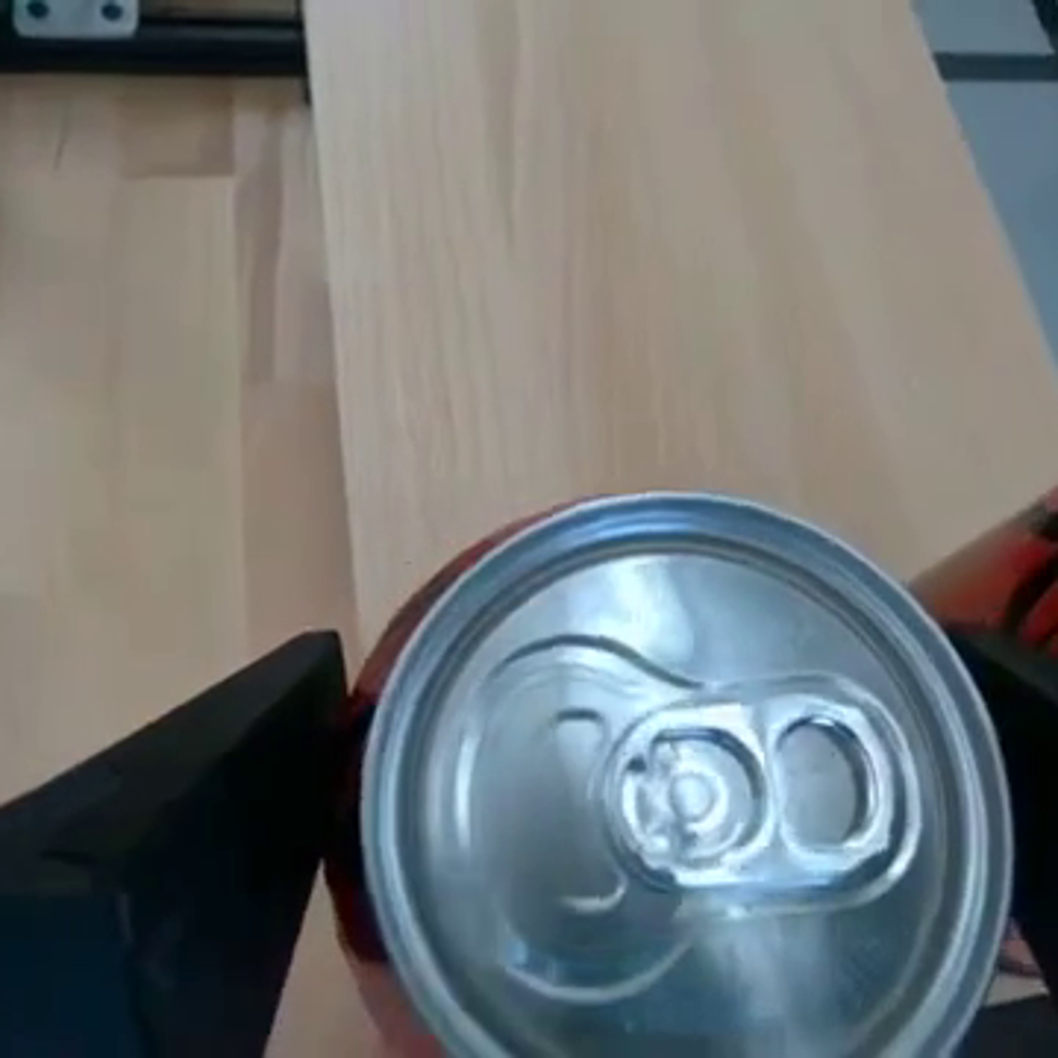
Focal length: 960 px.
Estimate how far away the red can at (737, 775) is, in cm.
8.2
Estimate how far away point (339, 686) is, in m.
0.100
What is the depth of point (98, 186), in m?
0.414
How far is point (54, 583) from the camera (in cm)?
34.5
